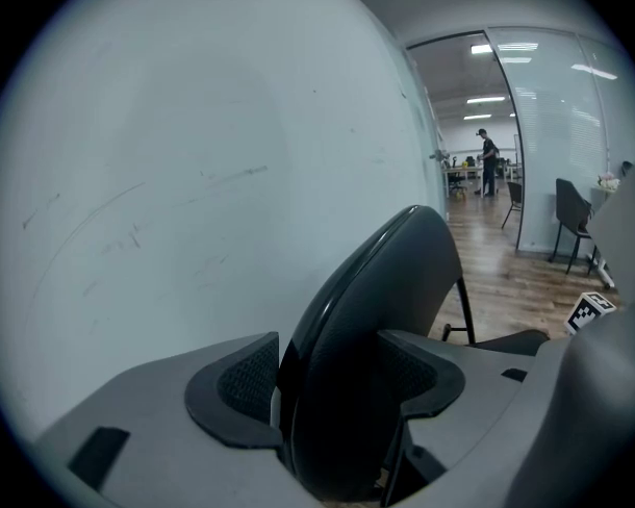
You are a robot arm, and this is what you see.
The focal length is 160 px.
Question: Seen from the camera, which is farther off, the curved backrest at column 383, row 284 or the surface at column 399, row 133?
Answer: The farther one is the surface at column 399, row 133.

Question: How much distance separates the camera from the surface at column 390, row 131? A rough figure will do.
Answer: Approximately 19 inches.

Question: Checking: how far is the surface at column 208, row 336 from my camera right now? A rough figure will do.
Answer: Close to 6 inches.

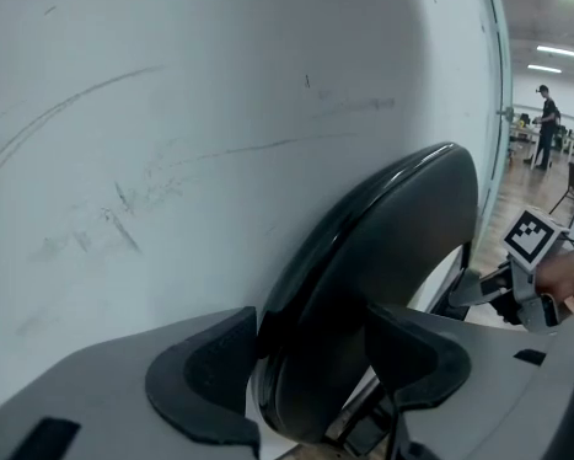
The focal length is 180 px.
Question: How much distance separates the camera from the surface at column 189, row 297? A rough figure will do.
Answer: Approximately 3 inches.

Question: Checking: how far is the surface at column 188, row 244 from my camera right now? A rough figure will do.
Answer: Close to 3 inches.

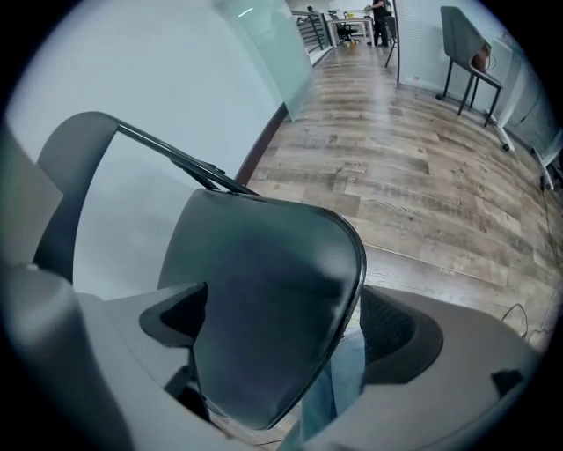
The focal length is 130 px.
Question: How much distance separates the camera from the surface at column 164, row 216? A rough figure will do.
Answer: Approximately 18 inches.

Question: Checking: how far is the surface at column 348, row 189 from my camera right now? A rough figure will do.
Answer: Close to 22 inches.

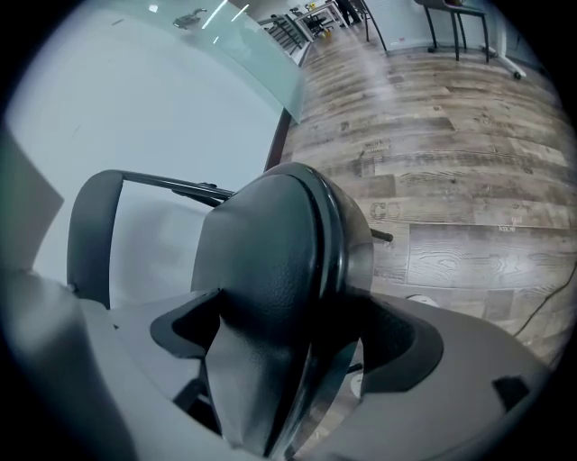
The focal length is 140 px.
Question: How much distance separates the camera from the surface at column 261, row 151? A rough figure will do.
Answer: Approximately 30 inches.

Question: Checking: how far is the surface at column 377, row 149 from my camera right now? A rough figure will do.
Answer: Close to 19 inches.

